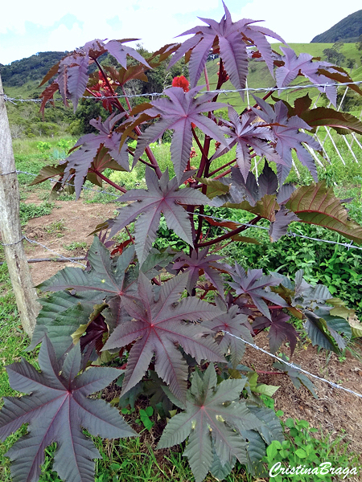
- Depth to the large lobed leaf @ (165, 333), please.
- 101.3 cm
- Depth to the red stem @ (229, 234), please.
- 112.8 cm
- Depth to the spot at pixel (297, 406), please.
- 150.9 cm
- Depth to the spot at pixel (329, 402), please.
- 153.1 cm
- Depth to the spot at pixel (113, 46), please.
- 105.8 cm
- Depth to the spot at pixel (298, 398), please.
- 154.0 cm
